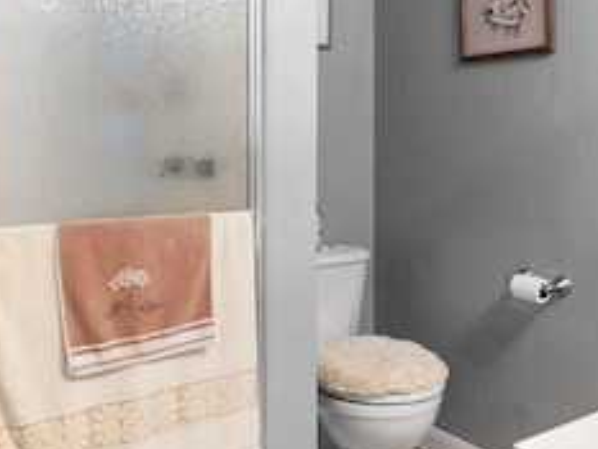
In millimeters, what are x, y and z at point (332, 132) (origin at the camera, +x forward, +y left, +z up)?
(2818, -147, 373)

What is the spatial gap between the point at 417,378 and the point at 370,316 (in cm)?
87

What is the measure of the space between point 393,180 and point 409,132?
0.70 ft

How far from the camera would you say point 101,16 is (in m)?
1.47

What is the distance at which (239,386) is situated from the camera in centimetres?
166

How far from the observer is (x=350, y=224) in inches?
114

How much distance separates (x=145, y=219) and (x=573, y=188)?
1279 mm

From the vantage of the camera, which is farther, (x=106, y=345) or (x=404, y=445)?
(x=404, y=445)

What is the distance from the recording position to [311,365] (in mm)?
1821

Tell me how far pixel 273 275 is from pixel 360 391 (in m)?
0.56

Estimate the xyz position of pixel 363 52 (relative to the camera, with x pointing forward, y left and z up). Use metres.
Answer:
(2.87, -0.28, 0.71)

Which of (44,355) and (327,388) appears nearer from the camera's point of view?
(44,355)

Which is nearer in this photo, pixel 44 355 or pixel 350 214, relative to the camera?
pixel 44 355

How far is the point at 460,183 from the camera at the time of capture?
2.50 metres

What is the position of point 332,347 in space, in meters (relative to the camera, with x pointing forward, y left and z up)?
(2.36, -0.12, -0.39)

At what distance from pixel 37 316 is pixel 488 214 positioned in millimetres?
1500

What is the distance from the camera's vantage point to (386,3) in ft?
9.19

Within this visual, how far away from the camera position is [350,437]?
7.12ft

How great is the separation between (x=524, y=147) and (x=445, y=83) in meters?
0.45

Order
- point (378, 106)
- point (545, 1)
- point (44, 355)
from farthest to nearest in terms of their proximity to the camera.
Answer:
point (378, 106)
point (545, 1)
point (44, 355)

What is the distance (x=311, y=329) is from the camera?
181cm

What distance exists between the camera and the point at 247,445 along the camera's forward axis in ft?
5.52

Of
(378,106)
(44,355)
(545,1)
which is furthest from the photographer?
(378,106)
